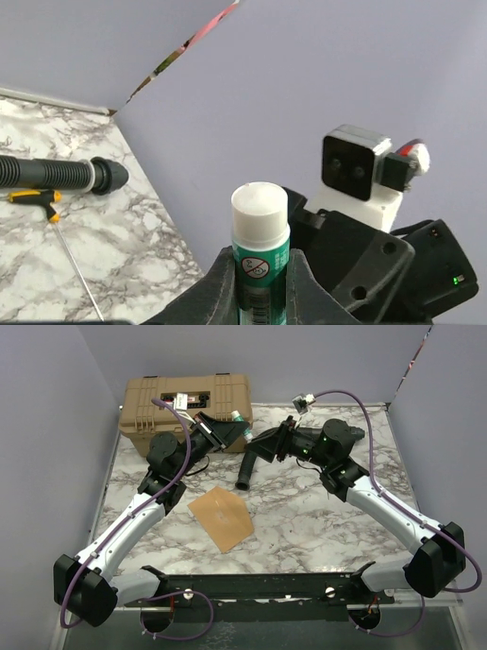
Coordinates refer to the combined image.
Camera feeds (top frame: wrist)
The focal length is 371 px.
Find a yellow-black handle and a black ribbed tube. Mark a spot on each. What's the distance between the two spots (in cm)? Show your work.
Yellow-black handle: pixel (36, 196), depth: about 55.0 cm
Black ribbed tube: pixel (34, 173), depth: about 53.6 cm
Offset across the image: about 3.5 cm
Depth offset = 55.0 - 53.6 = 1.4 cm
Total distance = sqrt(offset across the image^2 + depth offset^2) = sqrt(3.5^2 + 1.4^2) = 3.8 cm
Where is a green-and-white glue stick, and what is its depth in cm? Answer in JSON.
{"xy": [259, 219], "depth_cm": 11.2}
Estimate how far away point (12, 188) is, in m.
0.525
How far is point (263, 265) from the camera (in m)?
0.122
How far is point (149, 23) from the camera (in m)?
0.718
